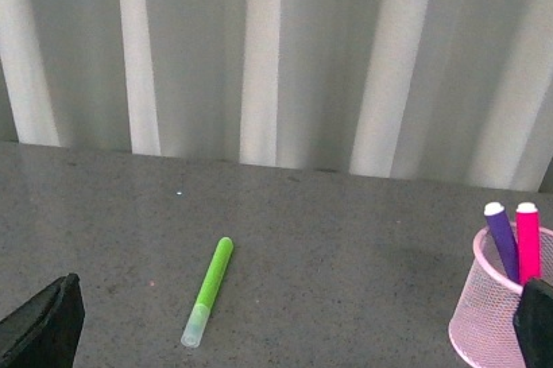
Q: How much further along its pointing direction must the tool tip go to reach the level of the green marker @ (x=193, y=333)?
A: About 0.246 meters.
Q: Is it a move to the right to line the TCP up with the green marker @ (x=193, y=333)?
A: No.
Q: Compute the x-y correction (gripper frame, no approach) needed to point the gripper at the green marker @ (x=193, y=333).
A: Left: 0.051 meters / down: 0.258 meters.
